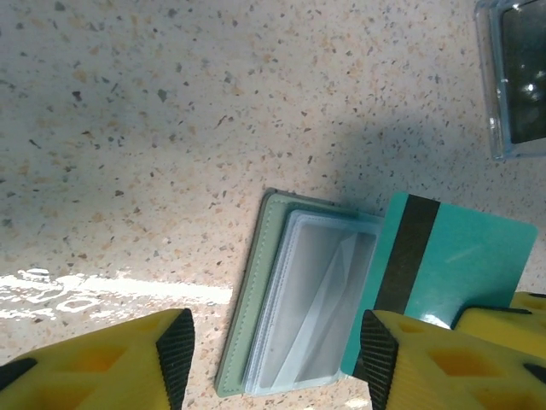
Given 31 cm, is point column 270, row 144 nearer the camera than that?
Yes
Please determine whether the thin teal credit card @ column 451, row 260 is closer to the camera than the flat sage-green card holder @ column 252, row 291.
Yes
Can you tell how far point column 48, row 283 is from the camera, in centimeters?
11.9 cm
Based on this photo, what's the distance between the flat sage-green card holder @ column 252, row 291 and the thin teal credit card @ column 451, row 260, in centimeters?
8.6 cm
